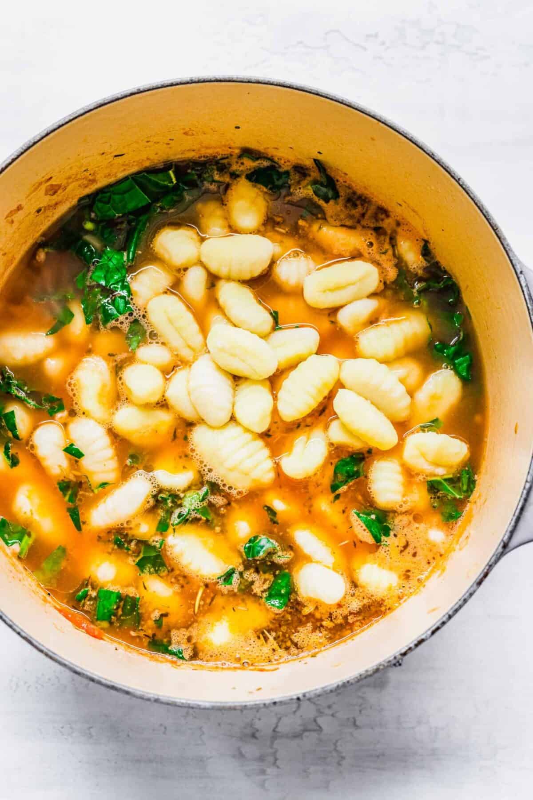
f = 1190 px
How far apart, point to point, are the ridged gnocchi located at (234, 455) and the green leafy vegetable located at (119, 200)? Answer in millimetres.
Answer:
Best guess: 119 millimetres.
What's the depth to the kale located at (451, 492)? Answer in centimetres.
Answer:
48.7 centimetres, roughly.
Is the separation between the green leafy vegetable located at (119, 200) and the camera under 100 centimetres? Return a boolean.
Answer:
true
